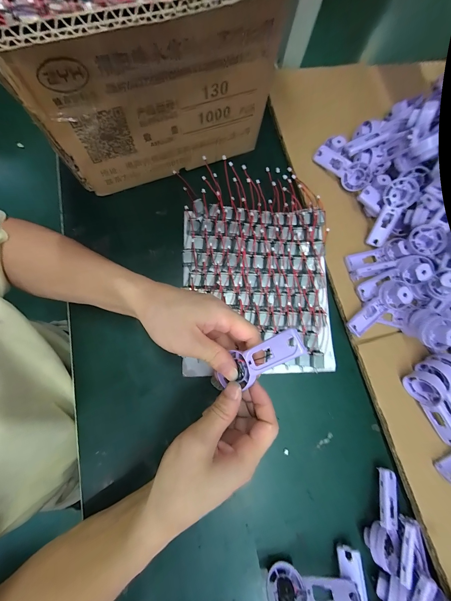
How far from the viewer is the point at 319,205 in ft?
1.107

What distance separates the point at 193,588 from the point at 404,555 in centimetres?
23.7

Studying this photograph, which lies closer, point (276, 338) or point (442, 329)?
point (276, 338)

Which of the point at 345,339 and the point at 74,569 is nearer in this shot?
the point at 74,569

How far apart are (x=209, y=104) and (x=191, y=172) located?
0.338ft

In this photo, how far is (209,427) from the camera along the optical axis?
196 millimetres

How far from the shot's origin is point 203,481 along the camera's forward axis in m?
0.175

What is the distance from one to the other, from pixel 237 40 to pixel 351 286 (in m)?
0.315

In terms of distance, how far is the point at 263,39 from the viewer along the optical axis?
0.777 ft

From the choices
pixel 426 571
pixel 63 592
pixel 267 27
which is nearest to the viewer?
pixel 63 592

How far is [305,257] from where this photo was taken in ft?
1.109

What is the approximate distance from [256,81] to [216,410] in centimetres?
37.6

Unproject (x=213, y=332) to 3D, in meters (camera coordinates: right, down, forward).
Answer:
(-0.013, 0.035, 0.249)

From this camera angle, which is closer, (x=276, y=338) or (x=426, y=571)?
(x=276, y=338)

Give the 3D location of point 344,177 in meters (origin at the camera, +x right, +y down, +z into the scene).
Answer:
(0.189, -0.197, 0.366)

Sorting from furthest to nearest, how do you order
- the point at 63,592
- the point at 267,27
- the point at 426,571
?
the point at 426,571, the point at 267,27, the point at 63,592

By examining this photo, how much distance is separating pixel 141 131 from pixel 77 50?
0.093 metres

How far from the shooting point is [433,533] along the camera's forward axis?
264 millimetres

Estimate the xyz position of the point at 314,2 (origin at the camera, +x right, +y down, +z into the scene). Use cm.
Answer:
(13.6, -45.6, 35.0)

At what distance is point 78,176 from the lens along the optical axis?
30.7cm

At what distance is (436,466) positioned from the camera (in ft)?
0.910

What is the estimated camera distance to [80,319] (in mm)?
290

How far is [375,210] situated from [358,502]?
0.395 meters
